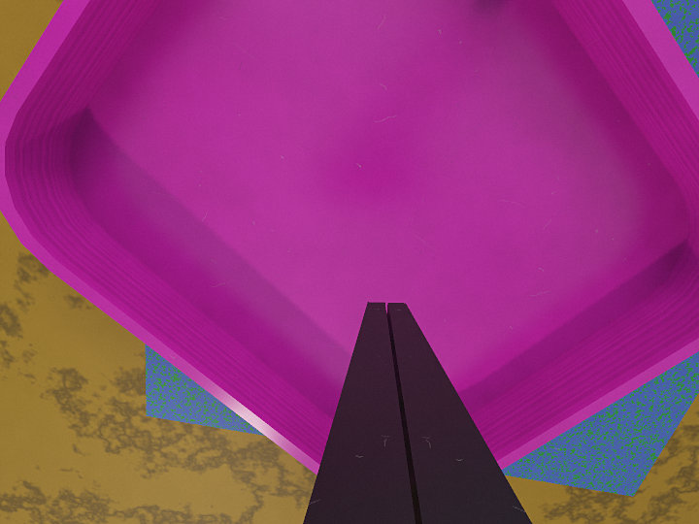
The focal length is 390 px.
| the tray located at x=370, y=190 depth value | 189 millimetres |
| viewer distance to the spot at pixel x=534, y=203 | 189 millimetres |
| estimated depth of the spot at pixel x=155, y=230 | 200 millimetres |
| range the spot at pixel x=70, y=375 to the tray located at x=370, y=190 | 216 millimetres |
| far object the spot at pixel x=657, y=496 vs the spot at pixel x=80, y=191 | The spot at pixel x=657, y=496 |
| the spot at pixel x=470, y=412–the spot at pixel x=534, y=203 distance | 130 millimetres |
